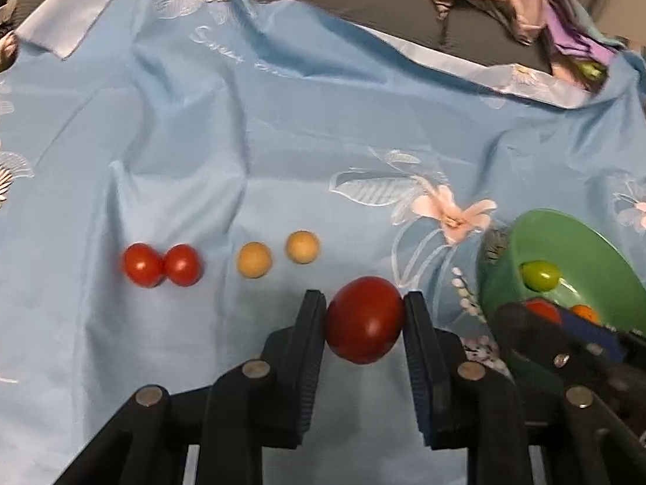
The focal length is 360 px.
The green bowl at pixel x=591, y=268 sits 346 mm from the camera.
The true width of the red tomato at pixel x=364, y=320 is 25 mm.
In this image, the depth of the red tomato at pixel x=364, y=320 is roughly 109 mm.
